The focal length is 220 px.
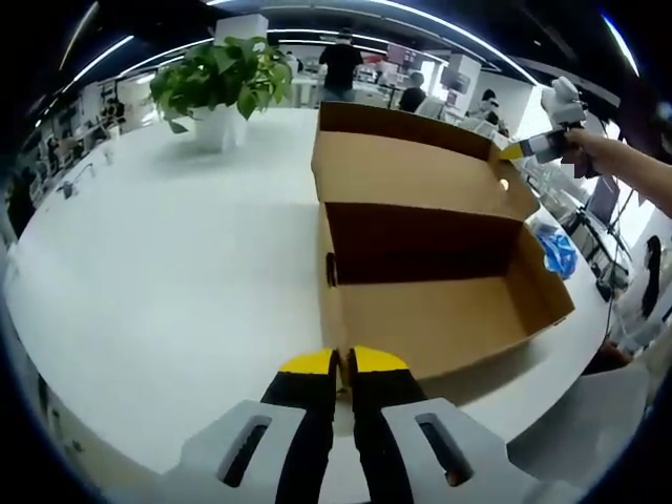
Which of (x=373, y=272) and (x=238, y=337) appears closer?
(x=238, y=337)

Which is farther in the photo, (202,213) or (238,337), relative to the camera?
(202,213)

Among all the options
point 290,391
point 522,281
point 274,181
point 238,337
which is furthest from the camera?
point 274,181

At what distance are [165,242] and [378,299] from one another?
296mm

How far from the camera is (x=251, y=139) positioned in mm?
523

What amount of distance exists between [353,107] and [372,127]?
40 mm

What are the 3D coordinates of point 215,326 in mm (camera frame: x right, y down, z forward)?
(-127, 75, 183)

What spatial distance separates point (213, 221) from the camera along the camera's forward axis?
0.282 m

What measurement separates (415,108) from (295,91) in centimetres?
160.1

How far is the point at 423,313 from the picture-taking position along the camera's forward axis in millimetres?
216

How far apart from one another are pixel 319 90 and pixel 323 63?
44.4 centimetres

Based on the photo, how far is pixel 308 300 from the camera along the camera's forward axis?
223mm

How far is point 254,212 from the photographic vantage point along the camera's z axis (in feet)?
1.007

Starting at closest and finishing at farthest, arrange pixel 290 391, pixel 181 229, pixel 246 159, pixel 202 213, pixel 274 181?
pixel 290 391 → pixel 181 229 → pixel 202 213 → pixel 274 181 → pixel 246 159

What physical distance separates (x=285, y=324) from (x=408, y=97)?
2.823 m

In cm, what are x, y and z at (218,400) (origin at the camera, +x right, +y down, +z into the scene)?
(-10.8, 12.9, 13.5)

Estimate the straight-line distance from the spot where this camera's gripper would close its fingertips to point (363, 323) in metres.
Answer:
0.083

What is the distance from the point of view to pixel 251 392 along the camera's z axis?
0.487 feet

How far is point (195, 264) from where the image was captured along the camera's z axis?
8.93 inches

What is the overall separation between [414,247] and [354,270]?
2.75 inches

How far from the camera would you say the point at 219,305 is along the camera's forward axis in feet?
0.653

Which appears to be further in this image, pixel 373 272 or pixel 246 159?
pixel 246 159

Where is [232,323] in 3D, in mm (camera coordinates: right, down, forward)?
(-109, 72, 189)

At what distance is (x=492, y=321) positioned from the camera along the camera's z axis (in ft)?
0.707

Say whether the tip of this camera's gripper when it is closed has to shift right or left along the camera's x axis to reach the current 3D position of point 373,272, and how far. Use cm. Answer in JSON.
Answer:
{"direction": "right", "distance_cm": 3.4}

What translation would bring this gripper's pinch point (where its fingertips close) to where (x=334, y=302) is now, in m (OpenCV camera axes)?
(-0.003, -0.020, 0.003)

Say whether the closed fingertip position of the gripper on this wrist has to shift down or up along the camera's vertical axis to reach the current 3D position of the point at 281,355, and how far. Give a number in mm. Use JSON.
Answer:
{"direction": "down", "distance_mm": 44}
